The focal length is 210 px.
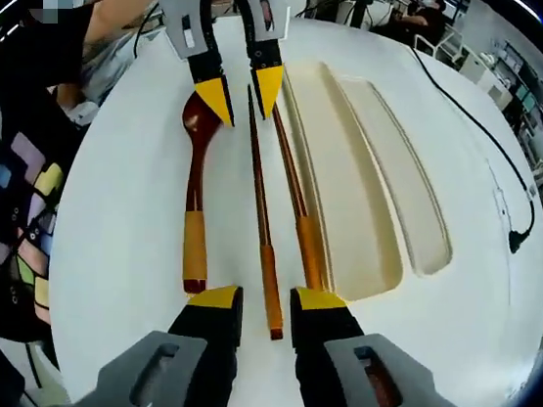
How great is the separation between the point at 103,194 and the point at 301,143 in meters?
0.18

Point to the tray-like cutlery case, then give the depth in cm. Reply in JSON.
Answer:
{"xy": [347, 196], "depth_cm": 15.0}

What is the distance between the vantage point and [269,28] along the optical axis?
10.6 centimetres

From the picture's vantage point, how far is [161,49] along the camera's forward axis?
240 mm

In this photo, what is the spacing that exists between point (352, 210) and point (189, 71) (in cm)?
24.5

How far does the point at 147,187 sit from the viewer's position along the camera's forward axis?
144 millimetres

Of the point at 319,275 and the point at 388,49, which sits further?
the point at 388,49

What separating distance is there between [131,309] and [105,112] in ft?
0.77

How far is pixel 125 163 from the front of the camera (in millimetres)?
152

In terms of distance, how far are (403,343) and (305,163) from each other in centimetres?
16.8

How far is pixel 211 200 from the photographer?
144 millimetres

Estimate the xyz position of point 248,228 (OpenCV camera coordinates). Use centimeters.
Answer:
(-1.5, 1.7, 13.8)

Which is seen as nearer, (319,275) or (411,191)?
(319,275)

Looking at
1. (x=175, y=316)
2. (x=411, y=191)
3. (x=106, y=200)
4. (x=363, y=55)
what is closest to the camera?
(x=175, y=316)

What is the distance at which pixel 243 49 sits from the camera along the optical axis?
233 millimetres

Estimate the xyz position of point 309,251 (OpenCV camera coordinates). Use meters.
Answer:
(0.025, 0.032, 0.131)

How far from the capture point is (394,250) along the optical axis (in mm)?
128

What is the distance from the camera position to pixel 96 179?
144mm
